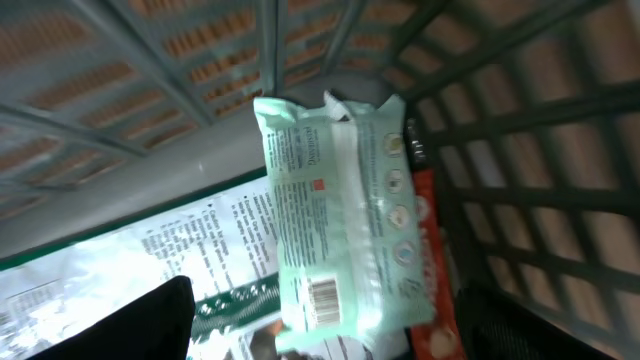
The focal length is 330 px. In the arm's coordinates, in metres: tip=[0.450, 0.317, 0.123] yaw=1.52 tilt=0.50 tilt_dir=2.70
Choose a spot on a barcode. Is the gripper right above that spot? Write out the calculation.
Barcode: at (323, 289)
Going straight down, the gripper lands at: (291, 248)
Gap right in the picture ~ 0.015 m
Gap up in the picture ~ -0.020 m
Picture right, in the arm's axes = (cos(yaw), sin(yaw)) = (cos(1.52), sin(1.52)) = (0.051, 0.999)
Picture up, in the arm's axes = (-sin(yaw), cos(yaw)) = (-0.999, 0.051)
Move = gap right * picture right + gap up * picture up = 0.015 * (0.051, 0.999) + (-0.020) * (-0.999, 0.051) = (0.021, 0.014) m
Goal = tip + move = (0.450, 0.317) + (0.021, 0.014) = (0.471, 0.331) m
Distance to move = sqrt(0.021**2 + 0.014**2) = 0.025 m
Lined up (within 0.02 m)? 0.025 >= 0.02, so no
